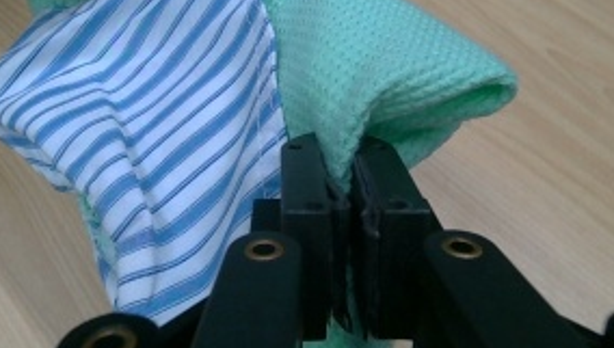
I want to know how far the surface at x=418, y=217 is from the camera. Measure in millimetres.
about 76 millimetres
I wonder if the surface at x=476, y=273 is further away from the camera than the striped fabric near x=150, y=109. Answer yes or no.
no
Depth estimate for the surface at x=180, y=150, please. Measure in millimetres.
about 136 millimetres
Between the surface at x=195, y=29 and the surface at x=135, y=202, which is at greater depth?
the surface at x=195, y=29
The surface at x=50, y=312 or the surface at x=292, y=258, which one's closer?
the surface at x=292, y=258
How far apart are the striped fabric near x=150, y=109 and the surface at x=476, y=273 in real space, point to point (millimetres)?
about 110 millimetres
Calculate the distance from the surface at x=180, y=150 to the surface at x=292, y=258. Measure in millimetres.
about 77 millimetres
